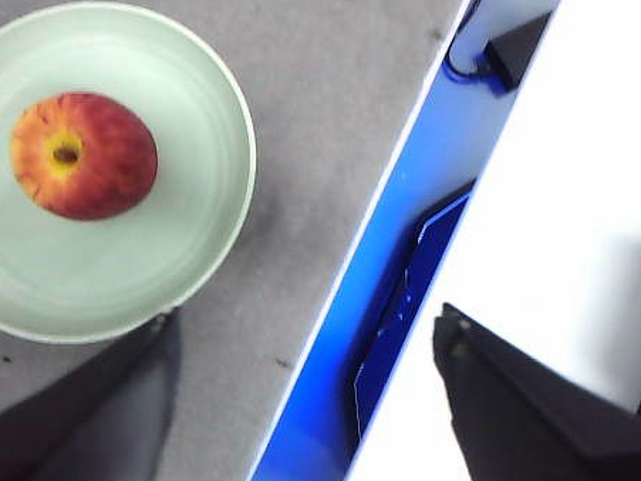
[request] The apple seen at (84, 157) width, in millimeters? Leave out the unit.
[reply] 76
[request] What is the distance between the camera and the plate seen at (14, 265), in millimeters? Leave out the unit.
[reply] 378
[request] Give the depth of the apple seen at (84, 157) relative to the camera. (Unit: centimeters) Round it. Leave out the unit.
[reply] 33
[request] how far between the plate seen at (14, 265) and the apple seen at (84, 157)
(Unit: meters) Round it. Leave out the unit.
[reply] 0.10
